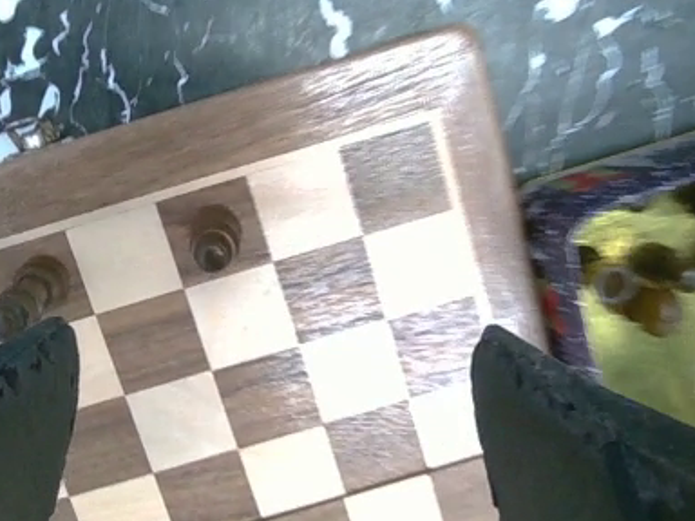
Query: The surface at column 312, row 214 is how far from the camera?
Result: 0.254 metres.
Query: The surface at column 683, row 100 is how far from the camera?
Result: 0.288 metres.
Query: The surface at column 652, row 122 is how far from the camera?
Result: 0.288 metres.
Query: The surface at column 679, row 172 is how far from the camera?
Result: 0.239 metres.
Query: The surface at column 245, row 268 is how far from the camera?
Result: 0.256 metres.
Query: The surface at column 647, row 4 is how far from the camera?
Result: 0.278 metres.
